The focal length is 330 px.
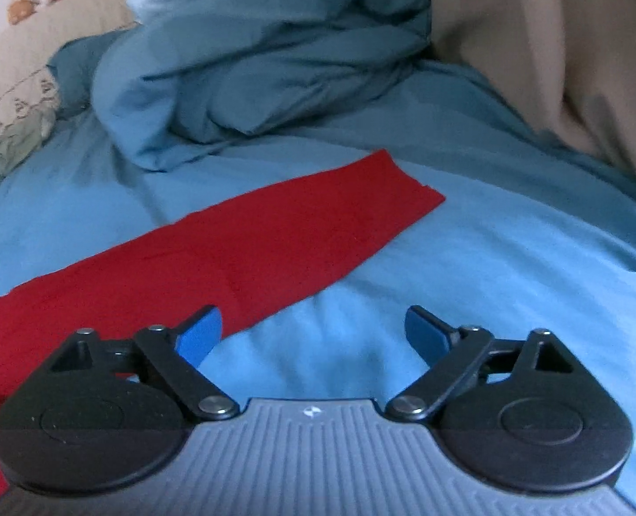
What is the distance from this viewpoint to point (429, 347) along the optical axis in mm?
107

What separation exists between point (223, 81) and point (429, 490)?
384 mm

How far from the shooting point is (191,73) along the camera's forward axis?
12.35 inches

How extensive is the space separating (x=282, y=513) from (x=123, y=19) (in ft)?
5.54

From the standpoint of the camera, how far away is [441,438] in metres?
0.05

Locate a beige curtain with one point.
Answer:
(549,49)

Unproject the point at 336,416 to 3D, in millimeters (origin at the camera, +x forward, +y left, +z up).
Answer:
(58, -4, -31)

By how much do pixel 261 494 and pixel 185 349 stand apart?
0.07 meters

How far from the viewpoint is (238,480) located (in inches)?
1.65

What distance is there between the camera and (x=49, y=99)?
933 mm

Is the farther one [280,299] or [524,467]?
[280,299]

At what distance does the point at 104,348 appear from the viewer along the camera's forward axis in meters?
0.08

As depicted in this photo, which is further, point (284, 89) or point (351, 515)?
point (284, 89)

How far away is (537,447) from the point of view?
1.63 inches

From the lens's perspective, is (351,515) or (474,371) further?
(474,371)

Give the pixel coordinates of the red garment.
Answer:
(240, 252)

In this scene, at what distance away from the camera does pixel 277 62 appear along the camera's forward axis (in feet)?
1.05

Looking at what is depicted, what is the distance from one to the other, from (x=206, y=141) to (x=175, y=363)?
33.2 cm

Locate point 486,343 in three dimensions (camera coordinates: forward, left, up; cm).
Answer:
(8.2, -4.8, -2.5)
